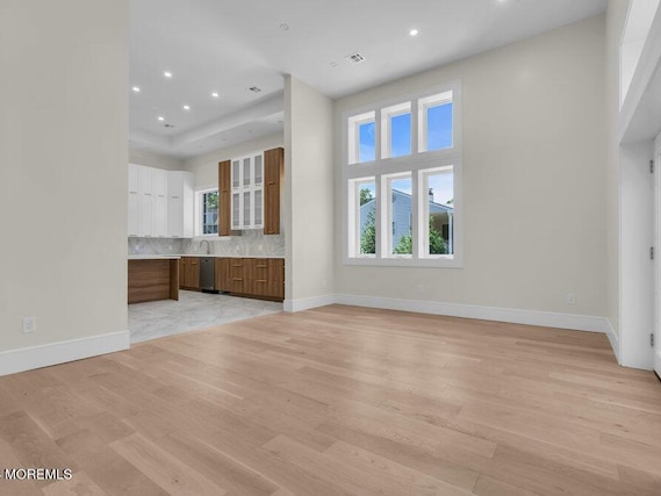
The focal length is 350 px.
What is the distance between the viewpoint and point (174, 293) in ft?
21.0

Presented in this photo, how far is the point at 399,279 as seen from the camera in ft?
17.3

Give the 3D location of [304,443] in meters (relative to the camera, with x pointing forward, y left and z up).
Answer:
(1.65, 0.12, -0.93)

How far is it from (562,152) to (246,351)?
411 cm

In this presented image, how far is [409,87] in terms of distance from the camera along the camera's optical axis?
5182mm

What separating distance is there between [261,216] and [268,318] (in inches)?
110

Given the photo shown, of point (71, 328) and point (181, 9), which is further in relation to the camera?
point (181, 9)

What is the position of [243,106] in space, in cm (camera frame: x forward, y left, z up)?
(646, 162, 264)

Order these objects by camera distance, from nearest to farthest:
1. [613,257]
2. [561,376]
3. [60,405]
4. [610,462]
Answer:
[610,462], [60,405], [561,376], [613,257]

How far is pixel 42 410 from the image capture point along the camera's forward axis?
199cm

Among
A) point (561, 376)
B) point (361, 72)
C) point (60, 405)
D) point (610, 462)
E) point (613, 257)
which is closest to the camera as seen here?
point (610, 462)

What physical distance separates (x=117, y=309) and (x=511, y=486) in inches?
129

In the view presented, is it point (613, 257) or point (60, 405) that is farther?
point (613, 257)

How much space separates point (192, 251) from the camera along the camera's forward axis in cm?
897

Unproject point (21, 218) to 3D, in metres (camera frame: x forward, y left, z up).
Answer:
(2.64, 2.36, 0.22)

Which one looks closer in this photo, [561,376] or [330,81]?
[561,376]

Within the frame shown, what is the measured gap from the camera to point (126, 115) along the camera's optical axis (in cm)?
326

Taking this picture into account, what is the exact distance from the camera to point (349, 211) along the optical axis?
5.81 metres

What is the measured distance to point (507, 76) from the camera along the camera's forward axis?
439 centimetres

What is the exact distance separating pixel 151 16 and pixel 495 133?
169 inches

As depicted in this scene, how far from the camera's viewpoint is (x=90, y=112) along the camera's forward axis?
3.00 m

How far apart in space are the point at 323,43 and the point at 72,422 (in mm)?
4502

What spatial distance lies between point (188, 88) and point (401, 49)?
3451mm
